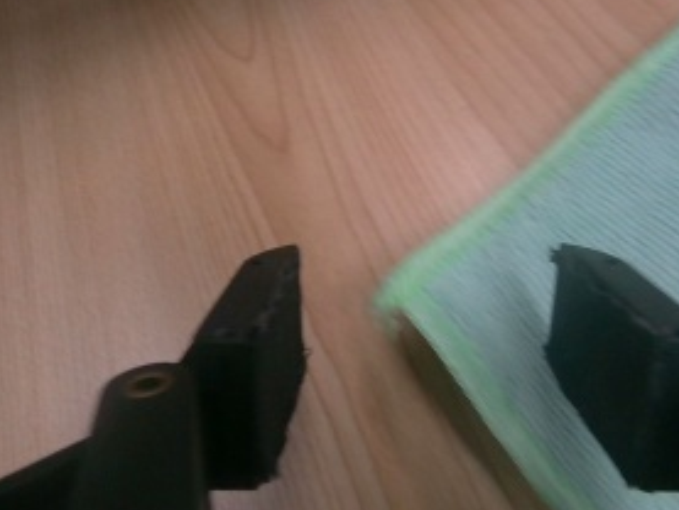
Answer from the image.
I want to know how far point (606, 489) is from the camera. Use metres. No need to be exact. 0.10 metres
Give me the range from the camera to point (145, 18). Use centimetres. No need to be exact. 20 centimetres
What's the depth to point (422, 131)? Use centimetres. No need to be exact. 15 centimetres
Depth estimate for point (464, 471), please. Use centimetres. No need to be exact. 11 centimetres
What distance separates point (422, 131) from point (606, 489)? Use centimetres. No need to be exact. 10 centimetres
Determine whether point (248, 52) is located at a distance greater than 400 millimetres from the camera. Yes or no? No
